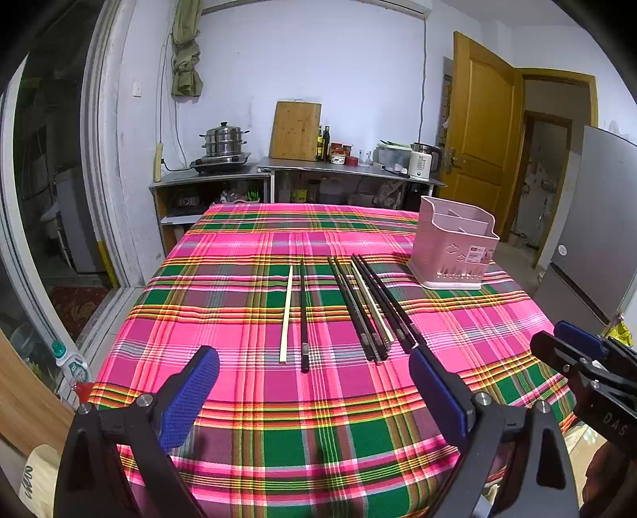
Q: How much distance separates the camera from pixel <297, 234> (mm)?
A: 534 mm
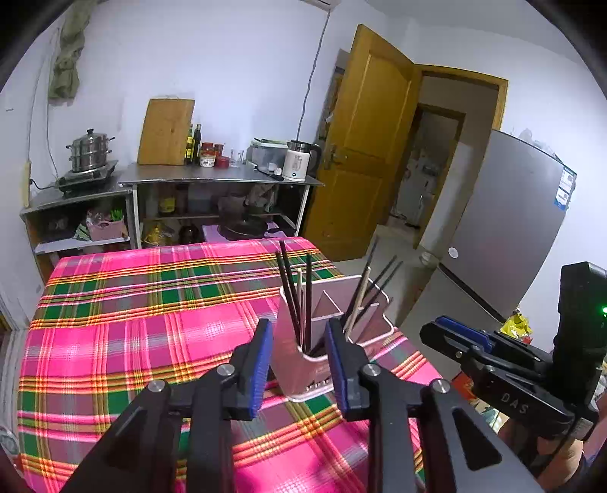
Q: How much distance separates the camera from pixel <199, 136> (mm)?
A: 1233 mm
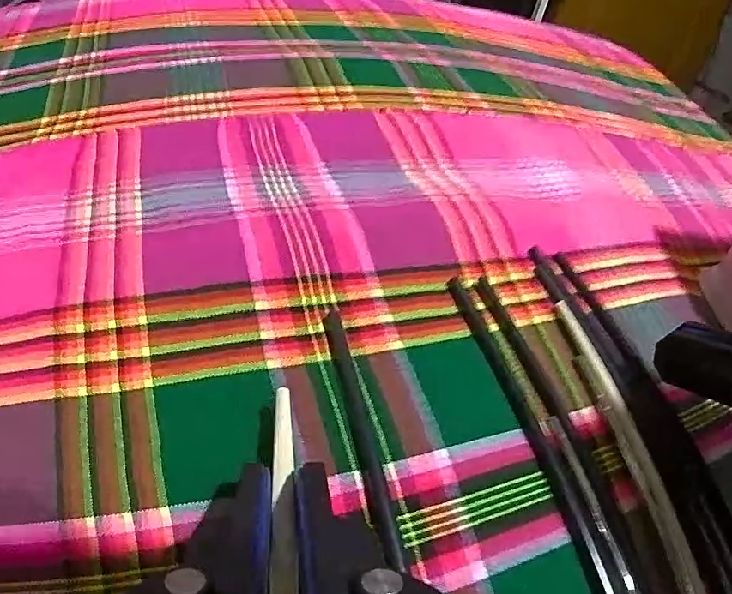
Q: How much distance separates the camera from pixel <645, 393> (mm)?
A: 179 mm
